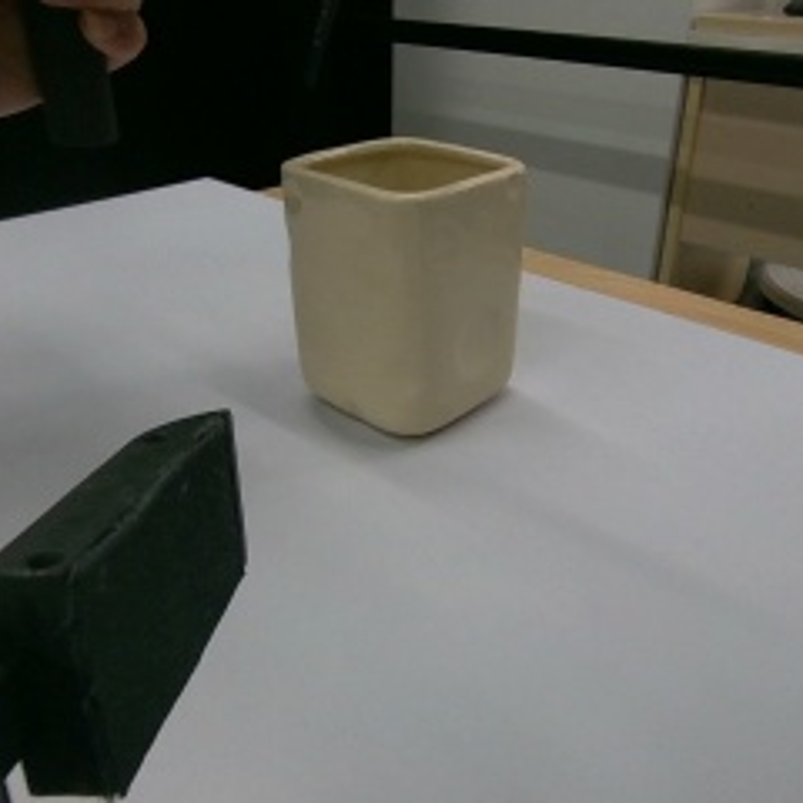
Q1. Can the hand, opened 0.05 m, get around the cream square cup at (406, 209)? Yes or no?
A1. No

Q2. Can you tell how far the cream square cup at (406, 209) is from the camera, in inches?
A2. ~10.0 in

